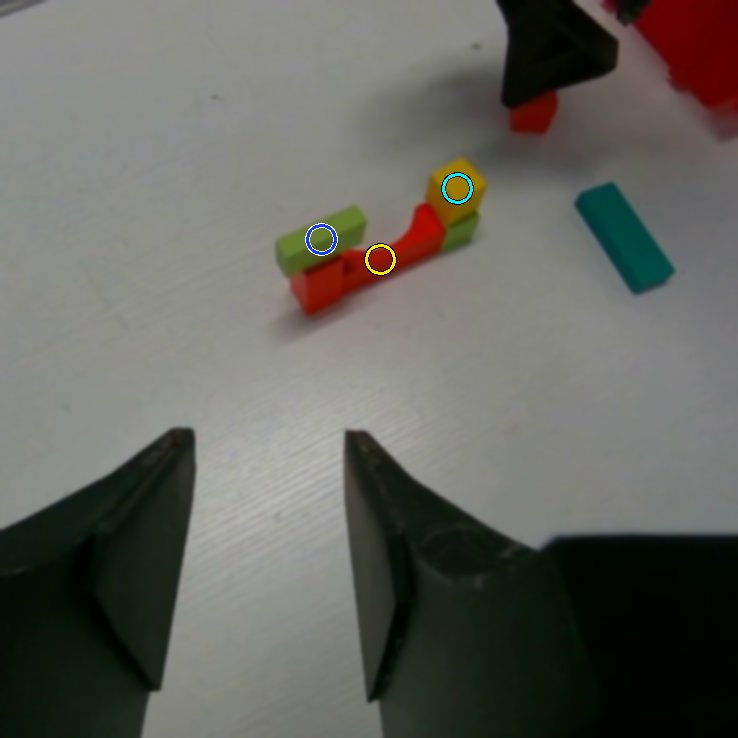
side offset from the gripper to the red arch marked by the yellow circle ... right: 61 millimeters
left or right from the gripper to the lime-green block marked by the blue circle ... right
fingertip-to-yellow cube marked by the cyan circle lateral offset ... right: 105 millimeters
